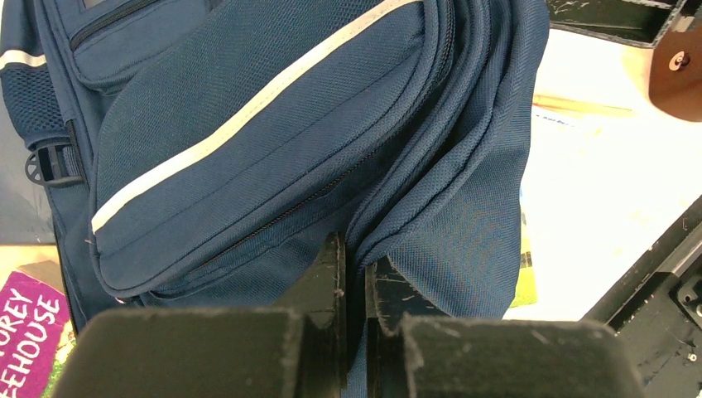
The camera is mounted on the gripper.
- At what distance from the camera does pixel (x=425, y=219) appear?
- 11 centimeters
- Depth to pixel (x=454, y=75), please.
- 11 centimeters
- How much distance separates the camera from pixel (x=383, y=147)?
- 13 centimeters
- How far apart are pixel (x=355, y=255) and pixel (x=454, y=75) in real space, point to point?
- 7 centimeters
